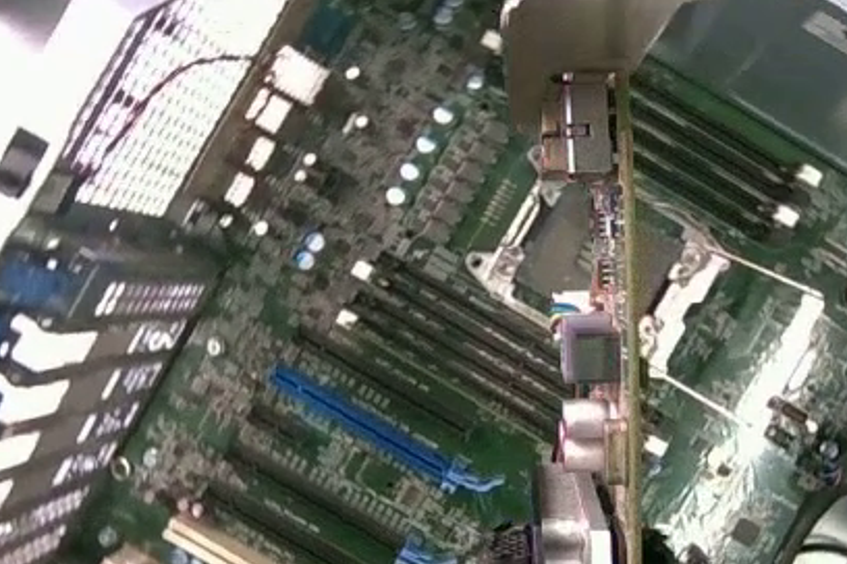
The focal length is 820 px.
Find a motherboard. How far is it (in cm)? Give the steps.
Position in the image: (349, 421)
Endpoints: (203, 214), (782, 531)
Size in the image = √((782 - 203)² + (531 - 214)²) = 660 px
Actual size ≈ 29.4 cm
Depth = focal length × actual size / size in the image = 820 × 29.4 / 660 = 36.5 cm
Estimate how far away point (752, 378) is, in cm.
36.9
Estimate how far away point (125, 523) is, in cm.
37.0
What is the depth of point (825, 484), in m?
0.369
